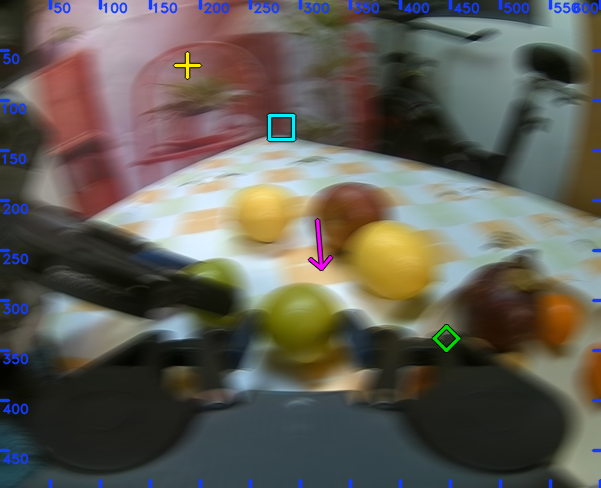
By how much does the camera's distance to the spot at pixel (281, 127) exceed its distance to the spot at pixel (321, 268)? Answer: 0.717 metres
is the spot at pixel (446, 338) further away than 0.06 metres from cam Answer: yes
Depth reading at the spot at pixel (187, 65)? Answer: 0.693 metres
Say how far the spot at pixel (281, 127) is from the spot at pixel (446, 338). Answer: 0.995 metres
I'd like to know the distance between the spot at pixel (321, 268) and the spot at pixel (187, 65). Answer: 0.824 metres
